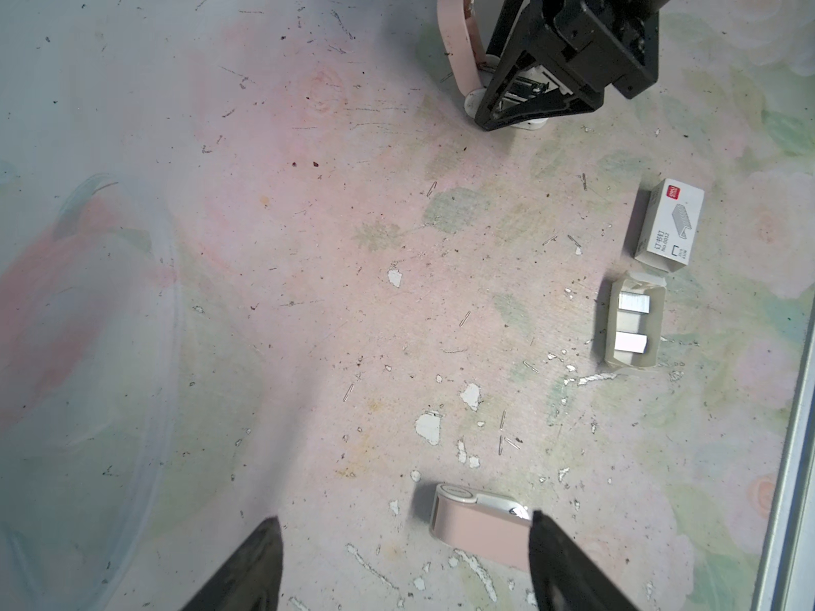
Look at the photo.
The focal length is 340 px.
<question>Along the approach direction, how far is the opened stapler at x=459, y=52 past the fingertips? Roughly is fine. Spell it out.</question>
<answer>twenty centimetres</answer>
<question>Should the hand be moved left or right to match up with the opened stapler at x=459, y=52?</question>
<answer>right</answer>
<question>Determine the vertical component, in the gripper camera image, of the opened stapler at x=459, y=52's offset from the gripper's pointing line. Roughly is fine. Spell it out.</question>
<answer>up fourteen centimetres</answer>
